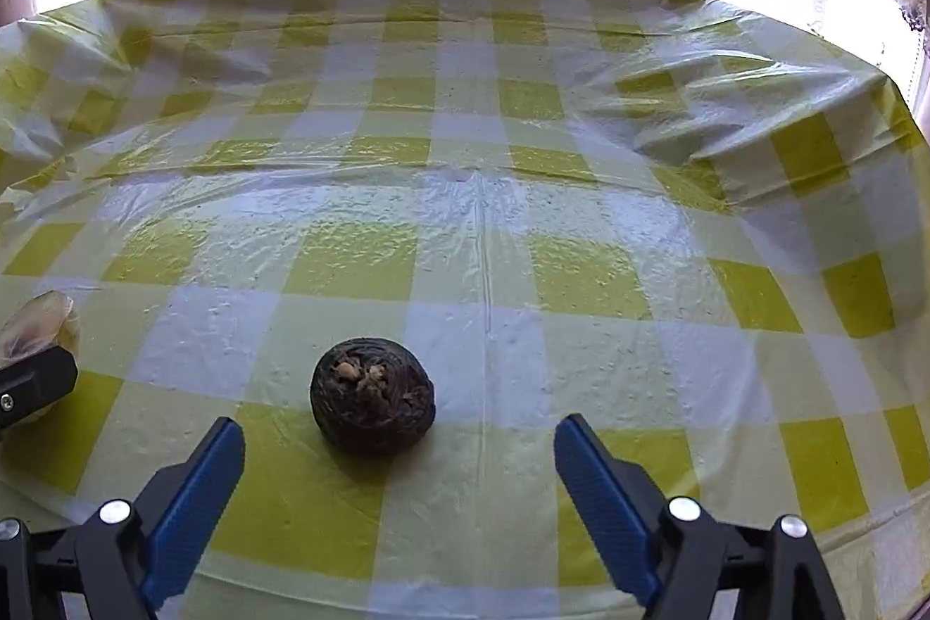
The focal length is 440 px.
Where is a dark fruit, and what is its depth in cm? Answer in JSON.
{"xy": [369, 391], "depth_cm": 12.4}
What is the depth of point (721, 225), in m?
0.232
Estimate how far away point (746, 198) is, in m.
0.237
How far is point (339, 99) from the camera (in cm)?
35.4
